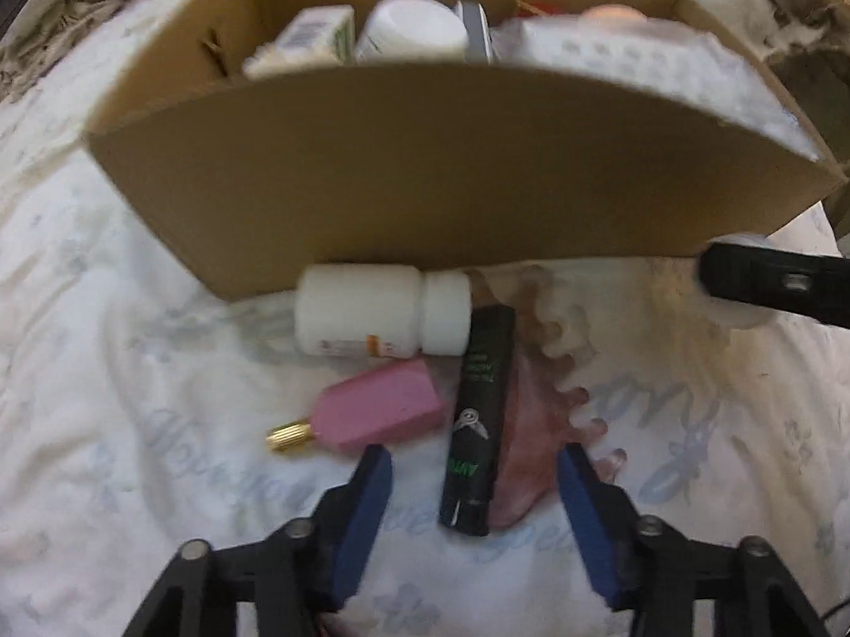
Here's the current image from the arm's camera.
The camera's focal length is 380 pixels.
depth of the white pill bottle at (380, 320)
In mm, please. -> 119
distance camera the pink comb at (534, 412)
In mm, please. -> 138
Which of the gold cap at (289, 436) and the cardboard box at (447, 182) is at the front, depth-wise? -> cardboard box
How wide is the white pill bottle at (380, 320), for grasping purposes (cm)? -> 3.1
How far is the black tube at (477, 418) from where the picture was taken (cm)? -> 12.4
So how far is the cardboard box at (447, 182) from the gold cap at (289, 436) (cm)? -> 9.6
